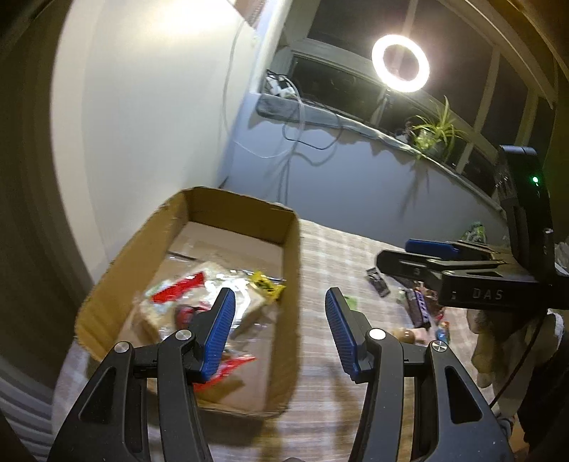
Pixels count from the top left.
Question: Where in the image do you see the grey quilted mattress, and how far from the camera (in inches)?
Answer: not found

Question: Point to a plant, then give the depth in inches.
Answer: (433, 132), 24.3 in

